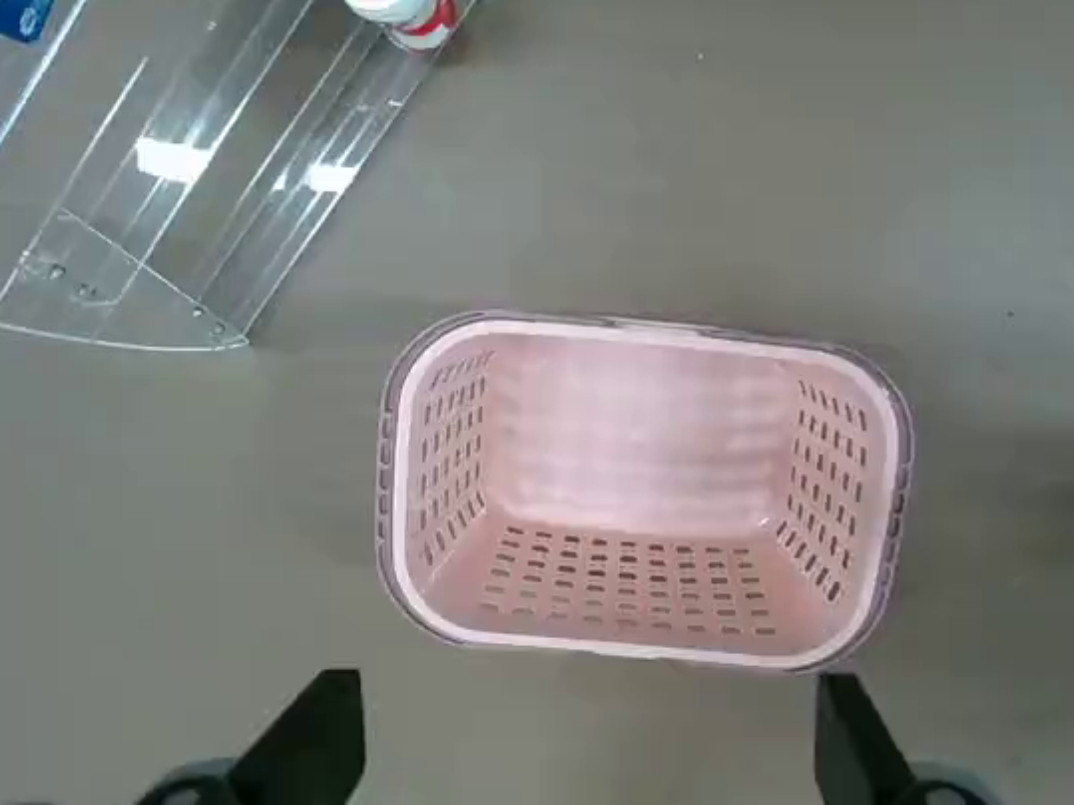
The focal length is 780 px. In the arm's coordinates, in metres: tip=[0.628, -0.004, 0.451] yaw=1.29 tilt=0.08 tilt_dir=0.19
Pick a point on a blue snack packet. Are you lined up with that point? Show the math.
Blue snack packet: at (30, 2)
Spot straight below the gripper: (614, 387)
Offset right in the image ≈ -0.259 m
Offset up in the image ≈ 0.204 m
Image right, in the arm's axes = (cos(yaw), sin(yaw)) = (cos(1.29), sin(1.29)) = (0.277, 0.961)
Image up, in the arm's axes = (-sin(yaw), cos(yaw)) = (-0.961, 0.277)
Move = offset right * image right + offset up * image up = -0.259 * (0.277, 0.961) + 0.204 * (-0.961, 0.277) = (-0.268, -0.192) m
New position = tip + move = (0.628, -0.004) + (-0.268, -0.192) = (0.360, -0.196) m
Length of the move = sqrt((-0.268)^2 + (-0.192)^2) = 0.330 m
Lined up (within 0.02 m)? 0.330 >= 0.02, so no
